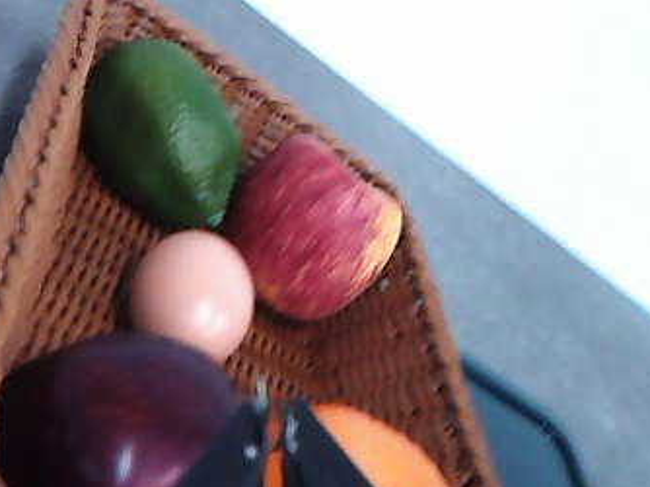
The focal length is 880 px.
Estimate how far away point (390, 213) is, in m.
0.375
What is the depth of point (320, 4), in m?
0.735
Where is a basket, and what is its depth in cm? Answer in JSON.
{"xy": [43, 215], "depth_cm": 23.7}
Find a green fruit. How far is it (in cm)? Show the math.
Position in the image: (160, 129)
Edges: (162, 41), (162, 223)
Apparent span = 223 - 41 = 182 px
Actual span ≈ 7.5 cm
Distance = focal length * actual span / apparent span = 880 * 7.5 / 182 = 36.3 cm
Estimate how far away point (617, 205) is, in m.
0.878
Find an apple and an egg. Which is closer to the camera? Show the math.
Apple: pixel (316, 230), depth ≈ 35.4 cm
Egg: pixel (189, 295), depth ≈ 29.3 cm
Depths: 29.3 < 35.4
Closer: egg
